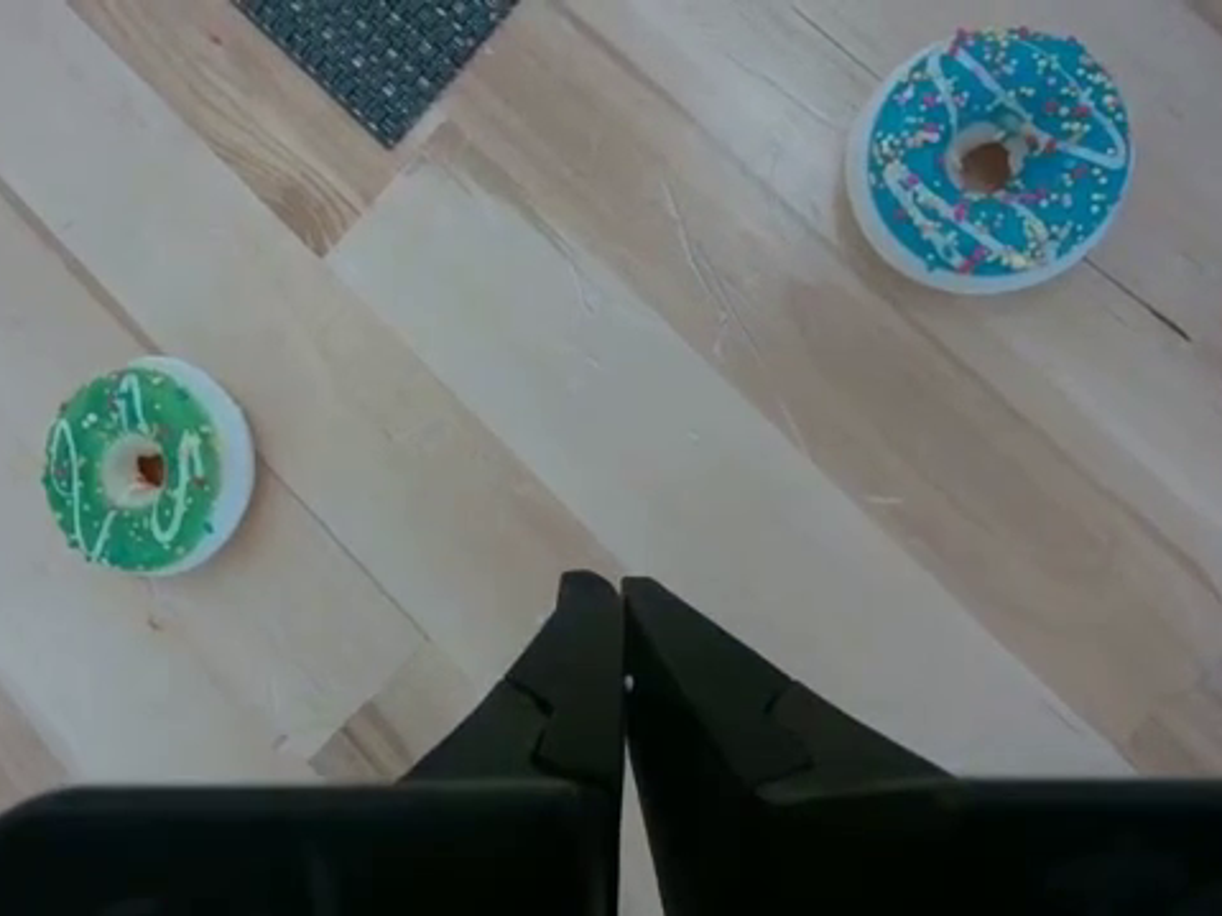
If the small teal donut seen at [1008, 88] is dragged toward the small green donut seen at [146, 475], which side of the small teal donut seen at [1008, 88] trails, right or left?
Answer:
Right
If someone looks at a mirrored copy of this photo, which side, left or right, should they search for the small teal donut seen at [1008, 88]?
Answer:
Left
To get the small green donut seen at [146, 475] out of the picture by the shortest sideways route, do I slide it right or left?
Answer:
Left
